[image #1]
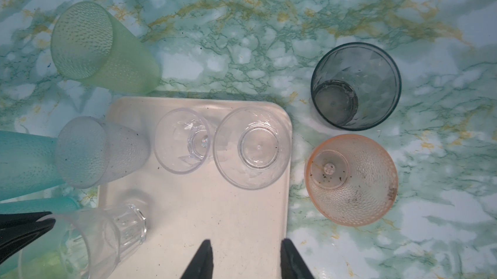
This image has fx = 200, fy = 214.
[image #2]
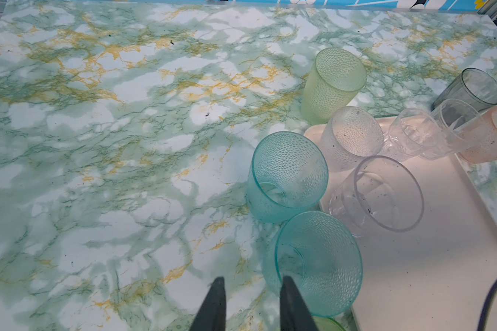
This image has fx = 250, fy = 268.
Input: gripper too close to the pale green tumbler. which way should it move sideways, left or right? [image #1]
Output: right
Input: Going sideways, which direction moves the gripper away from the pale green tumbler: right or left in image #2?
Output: left
